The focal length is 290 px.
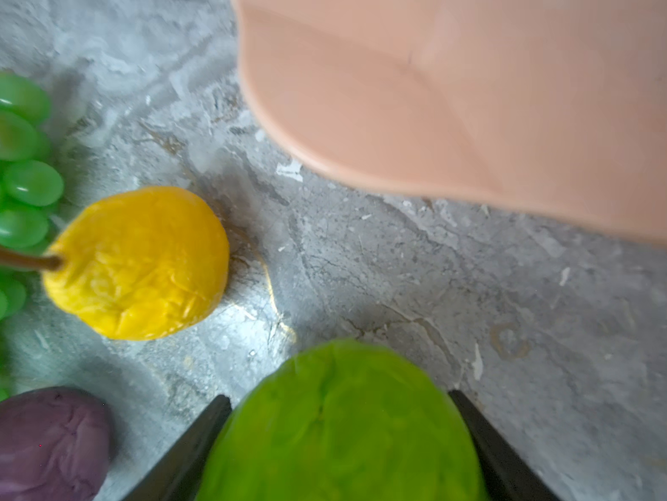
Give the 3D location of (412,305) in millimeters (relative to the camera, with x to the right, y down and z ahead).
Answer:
(31, 20, 113)

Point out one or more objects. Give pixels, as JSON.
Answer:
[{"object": "green ball", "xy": [342, 429]}]

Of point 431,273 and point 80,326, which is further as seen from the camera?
point 80,326

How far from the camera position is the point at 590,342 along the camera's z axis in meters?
0.102

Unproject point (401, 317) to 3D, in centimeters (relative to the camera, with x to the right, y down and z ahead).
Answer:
(2.7, 2.5, 11.4)

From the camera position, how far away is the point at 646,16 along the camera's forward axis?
0.078 m

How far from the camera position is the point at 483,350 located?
0.109 meters

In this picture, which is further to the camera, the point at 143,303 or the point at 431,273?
the point at 431,273

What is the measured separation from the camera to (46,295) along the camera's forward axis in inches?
5.89

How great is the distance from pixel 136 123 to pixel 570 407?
0.210 m

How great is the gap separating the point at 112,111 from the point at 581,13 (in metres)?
0.185

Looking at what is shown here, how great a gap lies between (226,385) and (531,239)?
0.453 feet

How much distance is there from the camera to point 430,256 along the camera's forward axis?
0.111m

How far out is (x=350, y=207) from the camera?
0.115 m

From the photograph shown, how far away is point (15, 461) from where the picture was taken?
0.346 feet

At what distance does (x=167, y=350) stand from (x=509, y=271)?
0.151 m

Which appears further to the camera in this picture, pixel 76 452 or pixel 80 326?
pixel 80 326

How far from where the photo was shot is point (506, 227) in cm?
10.5
